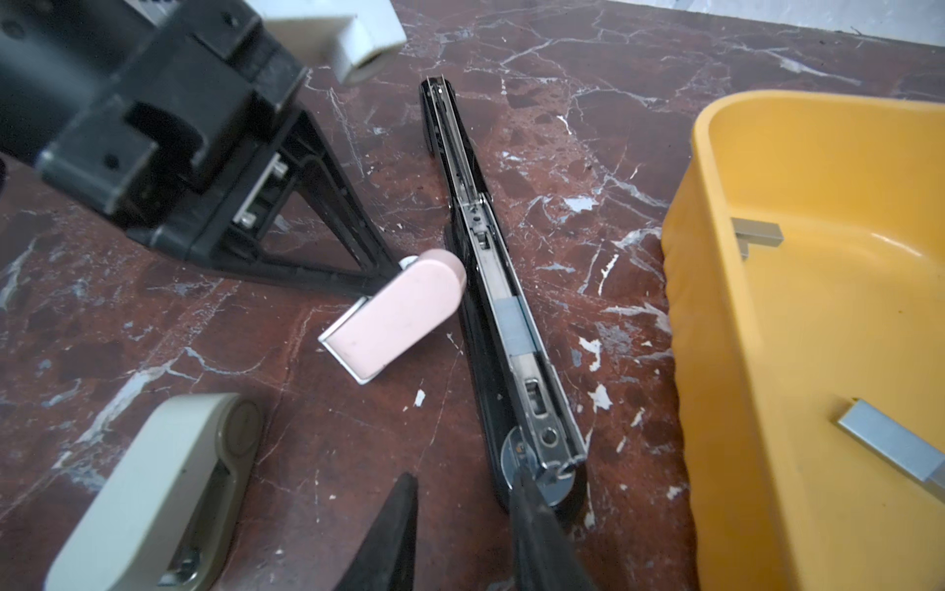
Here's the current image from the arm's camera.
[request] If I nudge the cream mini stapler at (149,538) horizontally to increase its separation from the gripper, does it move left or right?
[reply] left
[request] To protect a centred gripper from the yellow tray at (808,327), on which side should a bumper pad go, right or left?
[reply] right
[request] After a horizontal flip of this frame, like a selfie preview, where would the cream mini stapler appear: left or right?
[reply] right
